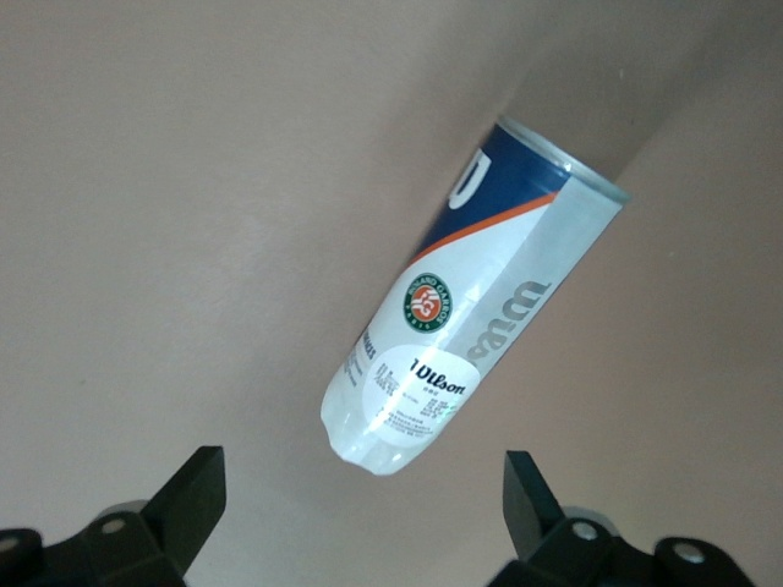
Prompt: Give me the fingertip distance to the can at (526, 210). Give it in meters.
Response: The can at (526, 210) is 0.130 m away.

